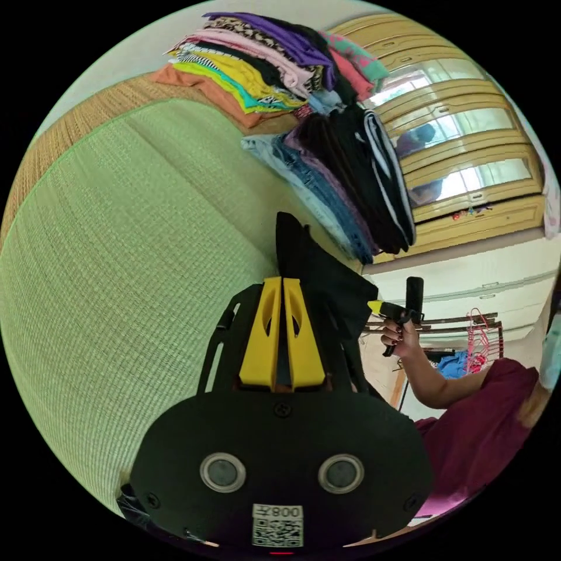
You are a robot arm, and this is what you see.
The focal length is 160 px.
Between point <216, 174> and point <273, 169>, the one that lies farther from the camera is point <273, 169>.
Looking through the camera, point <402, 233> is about 44.4 cm away.
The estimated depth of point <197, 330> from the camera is 27.5 cm.
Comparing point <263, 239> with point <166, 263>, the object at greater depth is point <263, 239>.
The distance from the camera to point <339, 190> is 42.5 cm.
